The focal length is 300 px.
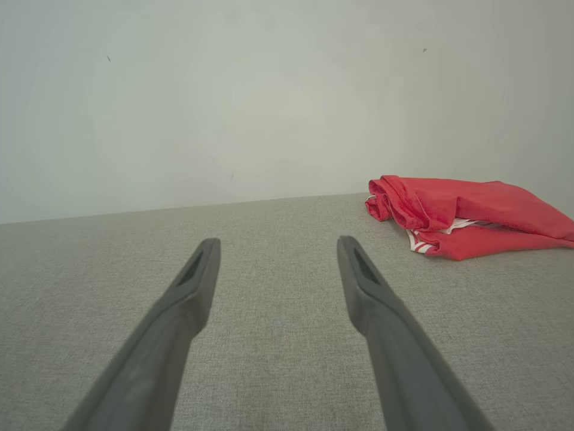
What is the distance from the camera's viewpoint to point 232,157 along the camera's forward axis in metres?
0.625

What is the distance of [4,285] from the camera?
0.312m

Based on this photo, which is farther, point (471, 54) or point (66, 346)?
point (471, 54)

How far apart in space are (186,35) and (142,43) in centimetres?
8.4

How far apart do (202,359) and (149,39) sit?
1.881ft

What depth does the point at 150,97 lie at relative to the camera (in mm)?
584

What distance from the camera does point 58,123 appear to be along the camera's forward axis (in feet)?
1.991

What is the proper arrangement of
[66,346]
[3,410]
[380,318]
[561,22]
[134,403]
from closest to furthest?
[134,403] < [380,318] < [3,410] < [66,346] < [561,22]

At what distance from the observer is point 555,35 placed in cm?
51.8

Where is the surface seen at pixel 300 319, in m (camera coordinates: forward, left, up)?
(0.235, -0.011, -0.085)

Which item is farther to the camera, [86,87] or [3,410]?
[86,87]

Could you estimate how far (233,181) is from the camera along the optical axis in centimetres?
64.4

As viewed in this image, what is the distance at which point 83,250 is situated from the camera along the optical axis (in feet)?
1.204

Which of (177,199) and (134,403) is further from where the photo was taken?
(177,199)

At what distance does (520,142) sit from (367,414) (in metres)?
0.654

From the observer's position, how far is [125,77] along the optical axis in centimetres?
57.2

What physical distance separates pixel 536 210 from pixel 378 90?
1.150 feet

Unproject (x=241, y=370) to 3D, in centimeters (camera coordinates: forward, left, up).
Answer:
(20.0, 3.3, -11.0)

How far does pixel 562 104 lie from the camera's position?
1.830 feet

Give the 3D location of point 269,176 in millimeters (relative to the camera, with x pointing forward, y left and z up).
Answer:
(637, 37, 84)

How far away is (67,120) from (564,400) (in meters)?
0.820

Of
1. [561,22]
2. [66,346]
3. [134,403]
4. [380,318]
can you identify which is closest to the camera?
[134,403]

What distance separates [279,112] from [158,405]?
58.3 cm
